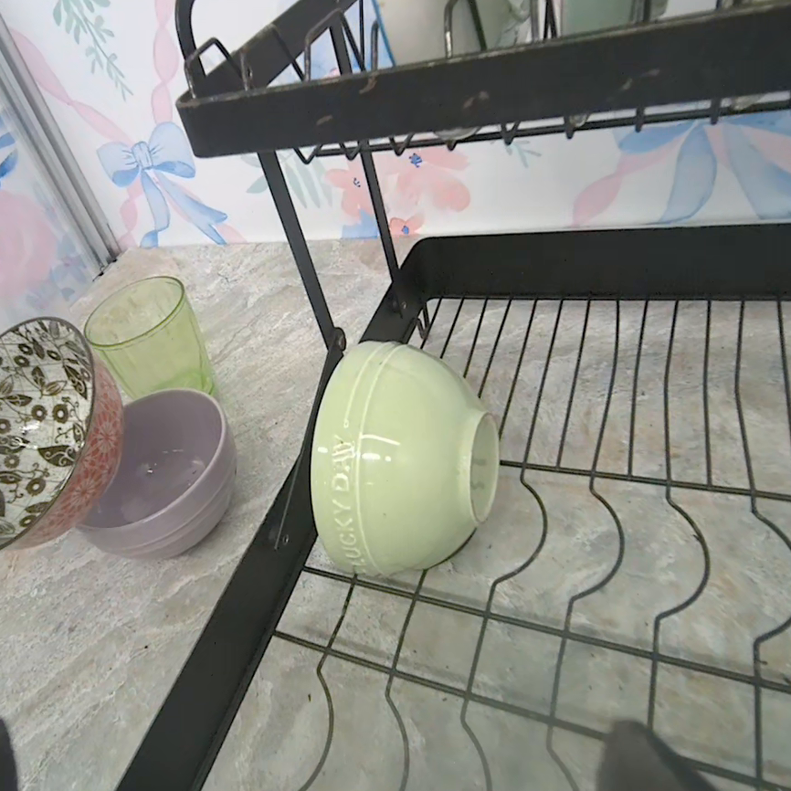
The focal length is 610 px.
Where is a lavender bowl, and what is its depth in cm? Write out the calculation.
Position in the image: (182, 416)
Edges: (137, 558), (202, 393)
Apparent span = √((202 − 137)² + (558 − 393)²) = 177 px
True span ≈ 11.1 cm
Distance from the camera = focal length × true span ÷ apparent span = 610 × 11.1 ÷ 177 = 38.3 cm
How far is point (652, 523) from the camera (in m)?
0.320
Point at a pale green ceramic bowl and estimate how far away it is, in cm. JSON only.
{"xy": [406, 443], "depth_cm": 26.7}
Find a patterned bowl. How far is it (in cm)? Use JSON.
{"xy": [36, 401], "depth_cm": 37.3}
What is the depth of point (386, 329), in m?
0.412
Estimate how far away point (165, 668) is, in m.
0.351
